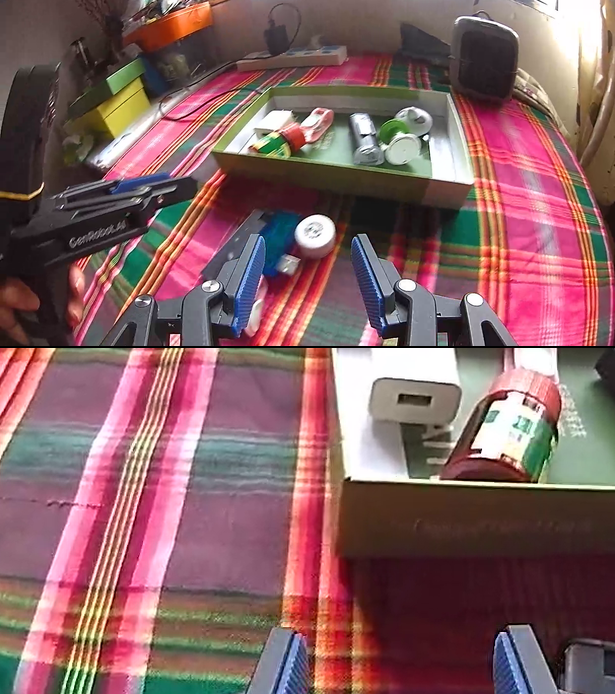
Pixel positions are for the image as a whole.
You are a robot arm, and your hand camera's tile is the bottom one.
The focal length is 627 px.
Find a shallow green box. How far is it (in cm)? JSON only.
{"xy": [601, 505], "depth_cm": 18.2}
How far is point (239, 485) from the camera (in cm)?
20.7
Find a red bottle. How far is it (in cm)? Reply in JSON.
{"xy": [504, 434], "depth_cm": 19.0}
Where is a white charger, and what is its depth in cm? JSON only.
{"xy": [413, 383], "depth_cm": 22.0}
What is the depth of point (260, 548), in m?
0.191
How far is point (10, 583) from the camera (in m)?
0.168
